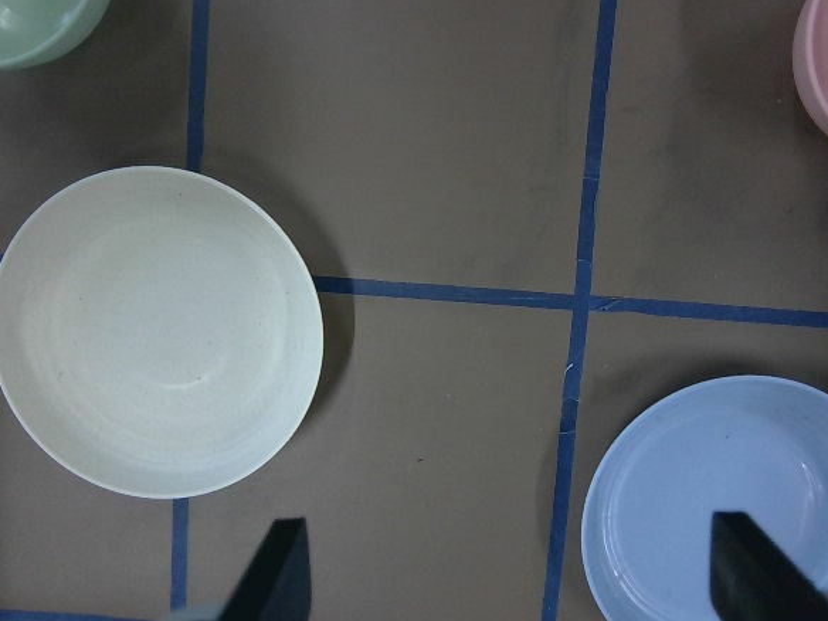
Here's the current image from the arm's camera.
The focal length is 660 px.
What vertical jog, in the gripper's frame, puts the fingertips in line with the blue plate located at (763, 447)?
Down: 7.2 cm
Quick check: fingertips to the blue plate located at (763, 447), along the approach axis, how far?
Approx. 26.1 cm
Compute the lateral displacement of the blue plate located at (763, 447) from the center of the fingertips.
Right: 18.6 cm
